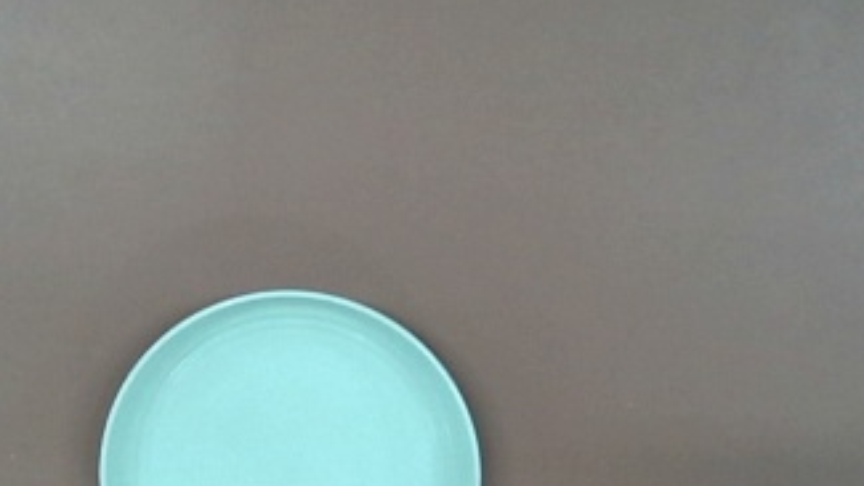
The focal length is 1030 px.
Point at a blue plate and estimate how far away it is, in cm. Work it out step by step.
Pixel: (291, 476)
Opposite edges: (102, 475), (479, 475)
Size in the image = 479 - 102 = 377 px
Real size ~ 19.7 cm
Depth = focal length * real size / size in the image = 1030 * 19.7 / 377 = 53.8 cm
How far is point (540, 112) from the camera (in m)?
0.523
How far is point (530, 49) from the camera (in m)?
0.518
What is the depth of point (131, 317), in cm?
54.9
